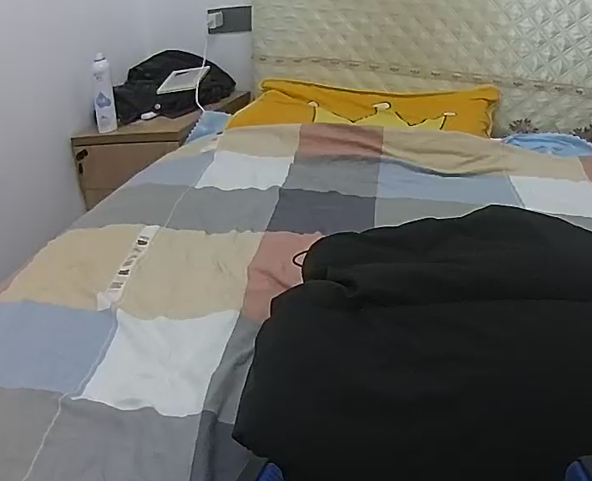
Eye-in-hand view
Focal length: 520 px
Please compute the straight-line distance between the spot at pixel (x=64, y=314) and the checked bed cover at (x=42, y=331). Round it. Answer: Around 0.04 meters, point to point.
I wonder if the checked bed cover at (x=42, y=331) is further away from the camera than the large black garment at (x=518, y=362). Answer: Yes.
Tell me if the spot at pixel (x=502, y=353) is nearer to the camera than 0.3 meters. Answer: No.
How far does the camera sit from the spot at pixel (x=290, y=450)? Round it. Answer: Estimated at 0.36 meters.
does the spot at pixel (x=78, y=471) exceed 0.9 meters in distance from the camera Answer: No.
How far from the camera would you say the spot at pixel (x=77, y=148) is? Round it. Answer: 1.37 meters or so.
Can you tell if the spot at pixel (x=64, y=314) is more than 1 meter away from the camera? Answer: No.
